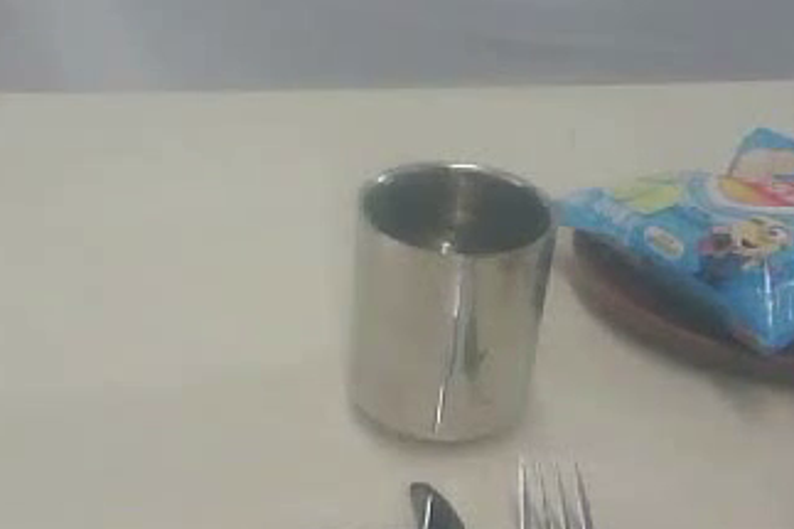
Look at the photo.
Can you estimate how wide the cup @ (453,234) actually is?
0.063m

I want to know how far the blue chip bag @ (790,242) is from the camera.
0.463m

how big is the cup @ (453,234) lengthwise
0.099m

